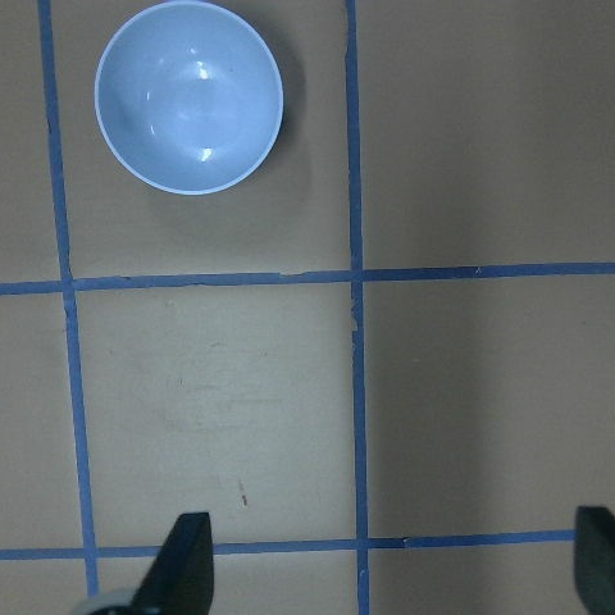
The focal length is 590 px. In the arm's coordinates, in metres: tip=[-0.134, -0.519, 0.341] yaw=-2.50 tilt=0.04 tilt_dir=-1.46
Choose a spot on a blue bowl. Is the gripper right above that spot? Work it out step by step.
Blue bowl: at (187, 80)
Where the gripper would land: (352, 345)
Error right in the image ≈ -0.125 m
Error up in the image ≈ 0.217 m
Image right, in the arm's axes = (cos(yaw), sin(yaw)) = (cos(-2.50), sin(-2.50)) = (-0.801, -0.598)
Image up, in the arm's axes = (-sin(yaw), cos(yaw)) = (0.598, -0.801)
Move = error right * image right + error up * image up = -0.125 * (-0.801, -0.598) + 0.217 * (0.598, -0.801) = (0.230, -0.099) m
Goal = tip + move = (-0.134, -0.519) + (0.230, -0.099) = (0.096, -0.618) m
Length of the move = sqrt(0.230^2 + (-0.099)^2) = 0.250 m
Lined up (within 0.02 m)? 0.250 >= 0.02, so no
